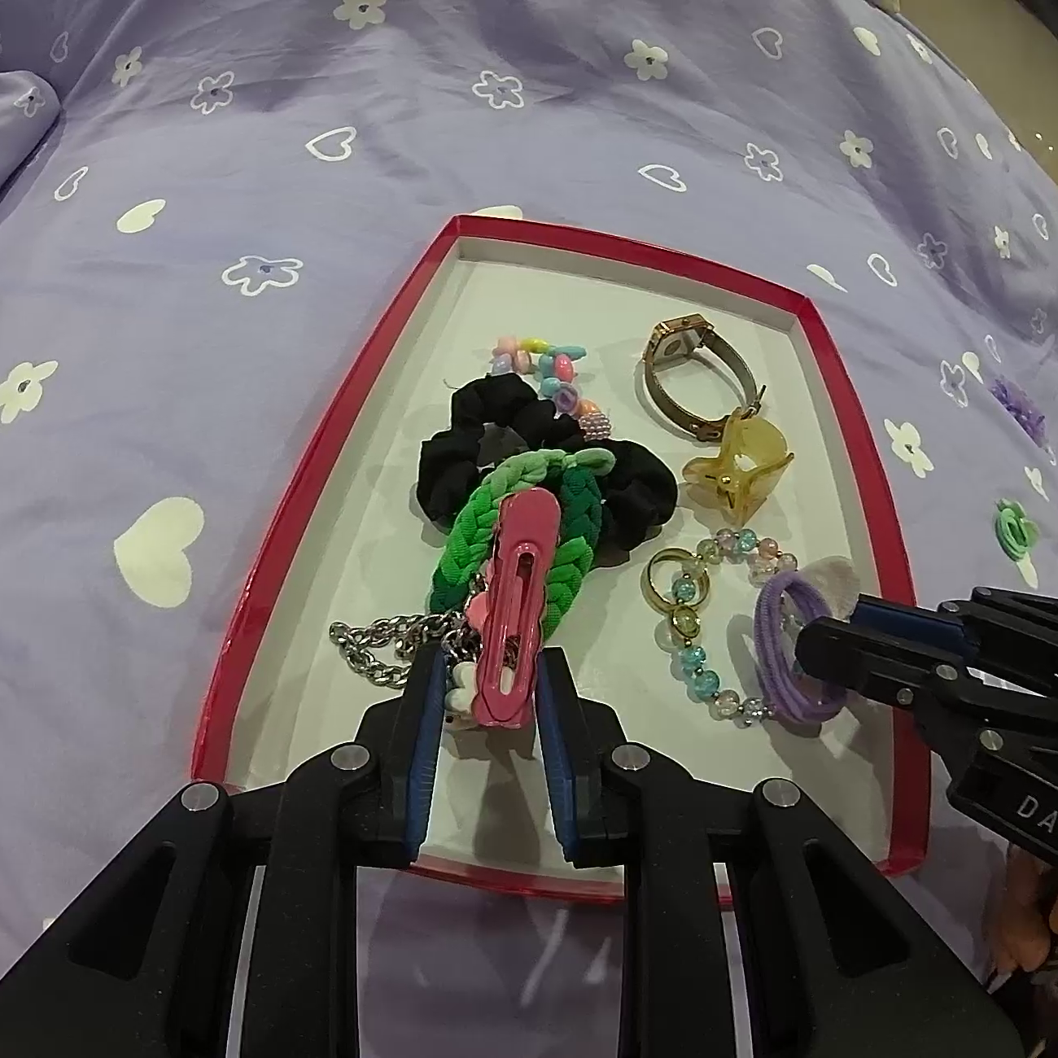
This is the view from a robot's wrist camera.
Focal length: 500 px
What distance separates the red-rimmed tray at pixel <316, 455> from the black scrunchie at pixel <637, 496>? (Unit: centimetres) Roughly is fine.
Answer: 10
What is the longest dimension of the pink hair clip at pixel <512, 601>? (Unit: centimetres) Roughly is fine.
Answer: 6
